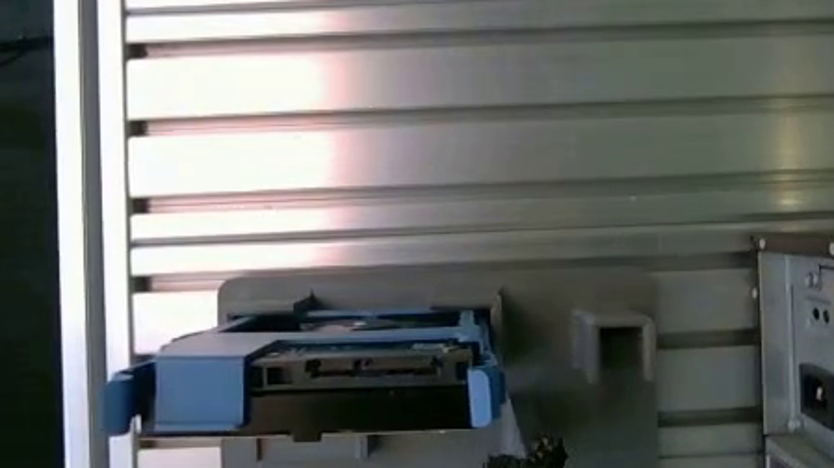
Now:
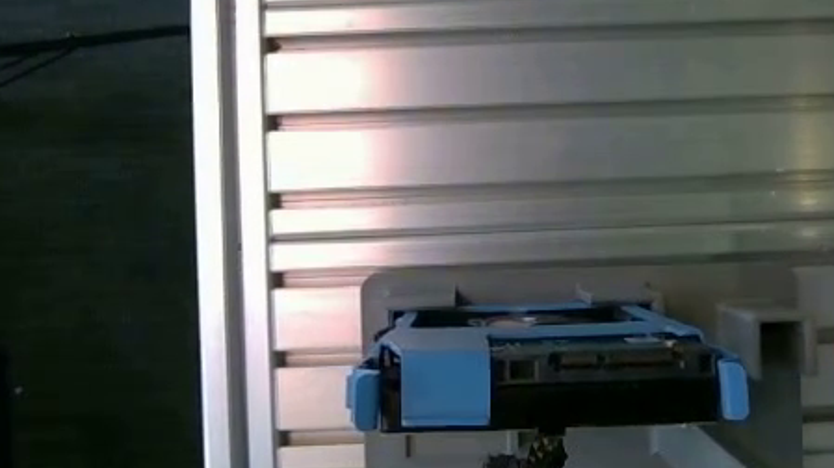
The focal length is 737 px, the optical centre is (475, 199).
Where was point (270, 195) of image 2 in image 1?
[132, 201]
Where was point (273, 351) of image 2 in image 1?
[134, 355]
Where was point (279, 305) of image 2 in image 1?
[139, 309]
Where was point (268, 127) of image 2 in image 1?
[130, 132]
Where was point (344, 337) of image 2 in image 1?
hidden
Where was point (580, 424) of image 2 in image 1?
[336, 430]
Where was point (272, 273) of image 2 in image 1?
[133, 278]
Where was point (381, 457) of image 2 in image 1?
[235, 460]
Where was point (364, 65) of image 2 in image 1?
[227, 71]
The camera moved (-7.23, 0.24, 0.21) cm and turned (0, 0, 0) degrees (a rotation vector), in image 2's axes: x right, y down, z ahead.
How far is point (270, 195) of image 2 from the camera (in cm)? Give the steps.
In image 1: (132, 201)
Lens distortion: small
Corrected for the turn = (132, 201) rotated by (0, 0, 0) degrees = (132, 201)
Shift in x = 132 - 270 = -138 px
Pixels from centre = 132 - 475 = -343 px
Depth = (focal length · move right - pixels from centre · move ahead) / shift = (737 · (-7.23) - (-343) · 0.21) / (-138) = (-5328.51 - (-72.03)) / (-138) = -5256.48 / (-138) = 38.1 cm
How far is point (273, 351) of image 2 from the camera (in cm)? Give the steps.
In image 1: (134, 355)
Lens distortion: small
Corrected for the turn = (134, 355) rotated by (0, 0, 0) degrees = (134, 355)
Shift in x = 134 - 273 = -139 px
Pixels from centre = 134 - 475 = -341 px
Depth = (focal length · move right - pixels from centre · move ahead) / shift = (737 · (-7.23) - (-341) · 0.21) / (-139) = (-5328.51 - (-71.61)) / (-139) = -5256.9 / (-139) = 37.8 cm
